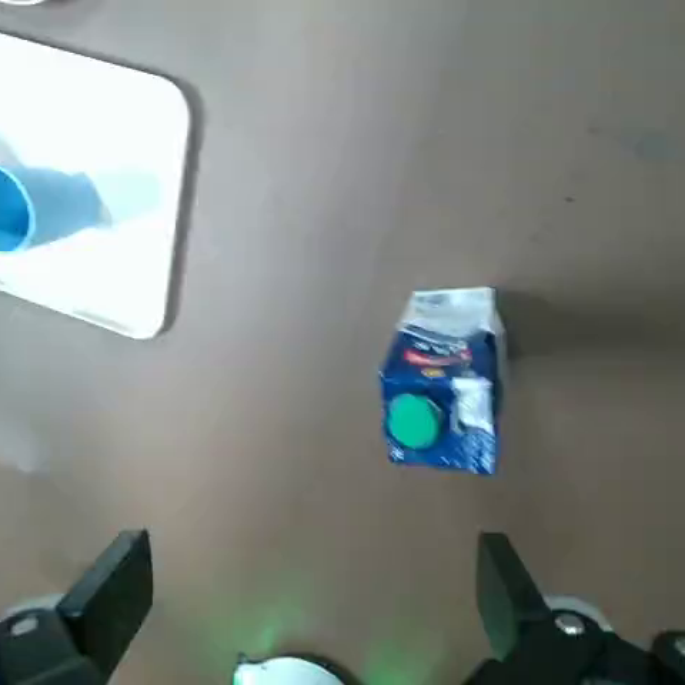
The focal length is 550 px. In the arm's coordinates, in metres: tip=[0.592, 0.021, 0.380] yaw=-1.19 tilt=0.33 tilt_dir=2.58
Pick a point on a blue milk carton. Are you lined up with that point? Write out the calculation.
Blue milk carton: pixel (440, 374)
Spot straight below the gripper: (452, 281)
Gap right in the image ~ 0.015 m, ignoring height (the point only appears left of the landing spot because of the viewpoint)
Gap up in the image ~ -0.011 m
Image right, in the arm's axes = (cos(yaw), sin(yaw)) = (cos(-1.19), sin(-1.19)) = (0.372, -0.928)
Image up, in the arm's axes = (-sin(yaw), cos(yaw)) = (0.928, 0.372)
Move = gap right * image right + gap up * image up = 0.015 * (0.372, -0.928) + (-0.011) * (0.928, 0.372) = (-0.005, -0.018) m
New position = tip + move = (0.592, 0.021) + (-0.005, -0.018) = (0.587, 0.003) m
Length of the move = sqrt((-0.005)**2 + (-0.018)**2) = 0.019 m
Lined up (within 0.02 m)? 0.019 < 0.02, so yes
